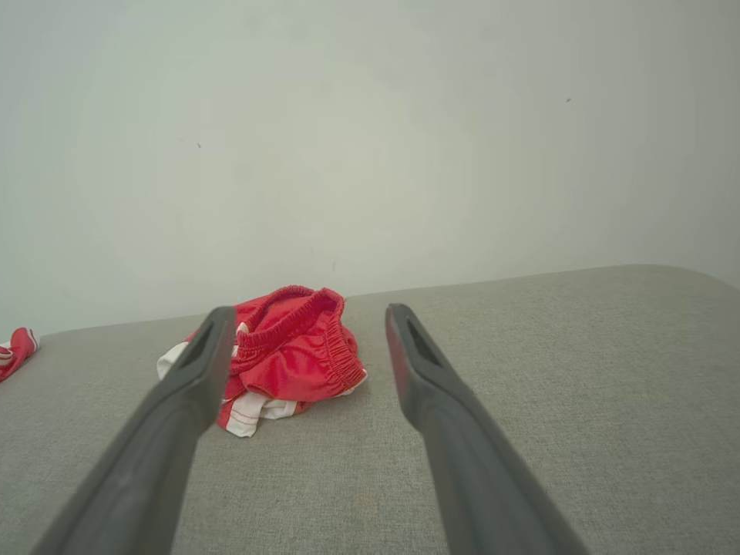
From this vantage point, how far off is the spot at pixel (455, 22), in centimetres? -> 55.9 centimetres
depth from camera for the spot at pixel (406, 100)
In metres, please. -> 0.595 metres
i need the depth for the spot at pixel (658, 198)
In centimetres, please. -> 61.5 centimetres
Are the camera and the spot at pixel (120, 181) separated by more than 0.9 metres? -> no
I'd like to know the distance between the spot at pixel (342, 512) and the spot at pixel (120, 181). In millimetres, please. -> 709 millimetres
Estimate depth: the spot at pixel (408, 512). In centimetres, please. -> 22.0 centimetres
